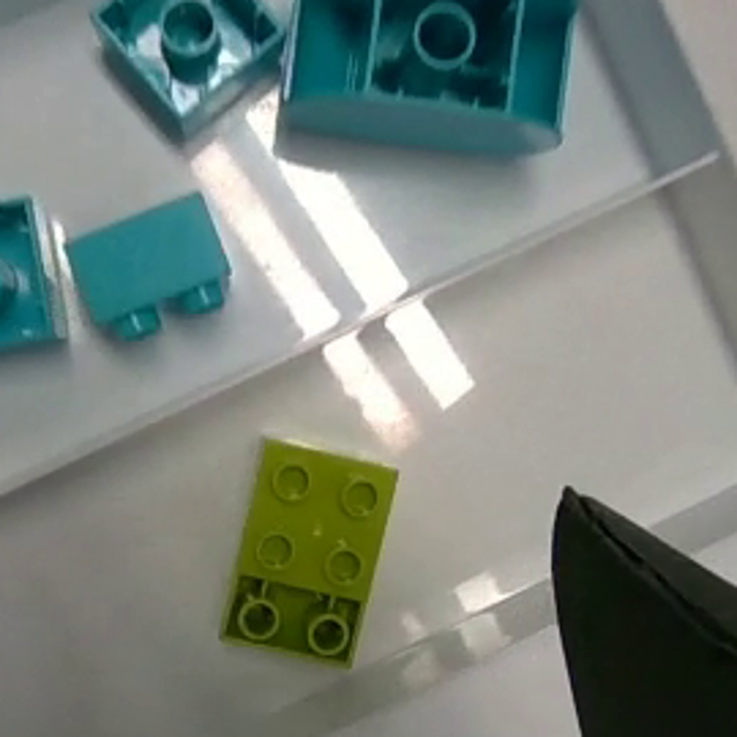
Can you estimate how long the lime brick at (312,547) is? Give it in millimetres. Format: JSON
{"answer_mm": 46}
Measure the width of the lime brick at (312,547) from the image. Give it in millimetres. Format: JSON
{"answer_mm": 32}
